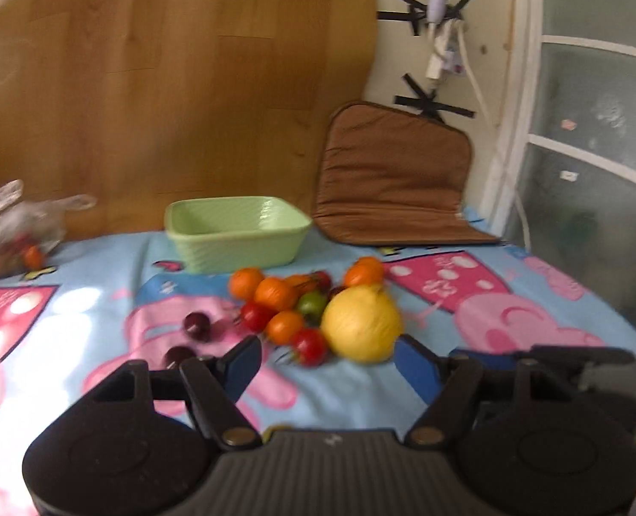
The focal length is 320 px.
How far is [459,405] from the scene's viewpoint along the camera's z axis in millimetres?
67

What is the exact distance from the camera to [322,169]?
541 millimetres

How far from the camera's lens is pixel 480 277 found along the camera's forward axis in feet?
1.338

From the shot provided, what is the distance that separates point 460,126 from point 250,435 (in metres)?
0.727

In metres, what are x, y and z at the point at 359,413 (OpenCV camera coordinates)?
(0.027, 0.104, 0.194)

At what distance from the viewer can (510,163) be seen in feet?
2.125

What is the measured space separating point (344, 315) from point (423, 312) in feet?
0.406

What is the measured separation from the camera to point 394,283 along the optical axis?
36.6cm

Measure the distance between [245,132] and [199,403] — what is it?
0.474 metres

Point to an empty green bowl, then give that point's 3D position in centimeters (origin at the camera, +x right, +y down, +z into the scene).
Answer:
[236,234], at (-8.5, -2.4, 32.1)

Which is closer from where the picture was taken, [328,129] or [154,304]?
[154,304]

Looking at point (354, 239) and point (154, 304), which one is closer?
point (154, 304)

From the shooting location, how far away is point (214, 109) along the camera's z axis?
431 millimetres

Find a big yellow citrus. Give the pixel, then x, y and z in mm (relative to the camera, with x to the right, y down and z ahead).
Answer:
(361,323), at (31, 47, 222)

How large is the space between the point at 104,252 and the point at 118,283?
0.100 metres

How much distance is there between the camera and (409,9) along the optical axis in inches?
17.84

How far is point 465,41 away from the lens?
0.526 meters

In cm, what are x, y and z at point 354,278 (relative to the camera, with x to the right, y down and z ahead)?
(3.8, 2.1, 32.9)

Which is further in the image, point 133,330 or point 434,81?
point 434,81
